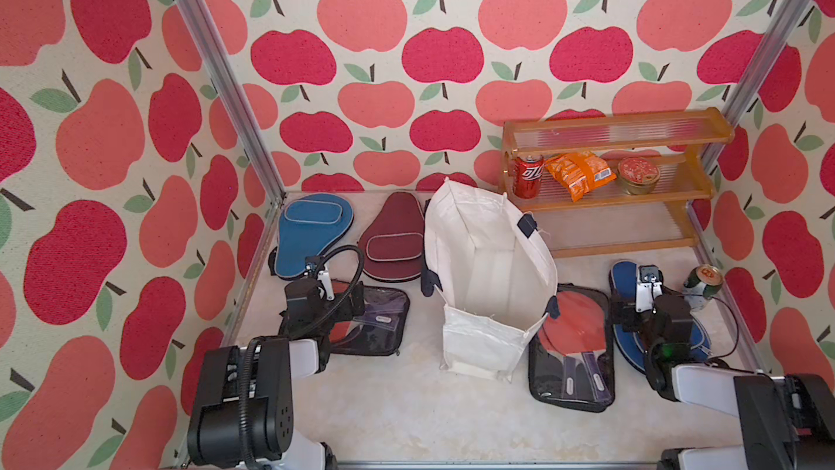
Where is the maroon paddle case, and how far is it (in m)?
(393, 239), 1.067 m
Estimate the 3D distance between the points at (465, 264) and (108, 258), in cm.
67.5
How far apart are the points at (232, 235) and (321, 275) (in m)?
0.344
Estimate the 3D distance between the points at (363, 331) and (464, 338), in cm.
28.5
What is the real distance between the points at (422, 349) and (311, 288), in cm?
30.0
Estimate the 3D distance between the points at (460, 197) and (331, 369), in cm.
45.7
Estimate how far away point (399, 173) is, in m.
1.232
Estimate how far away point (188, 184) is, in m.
0.870
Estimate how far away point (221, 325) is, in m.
0.999
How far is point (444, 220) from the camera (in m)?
0.939
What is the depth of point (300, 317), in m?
0.740
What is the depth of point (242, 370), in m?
0.519
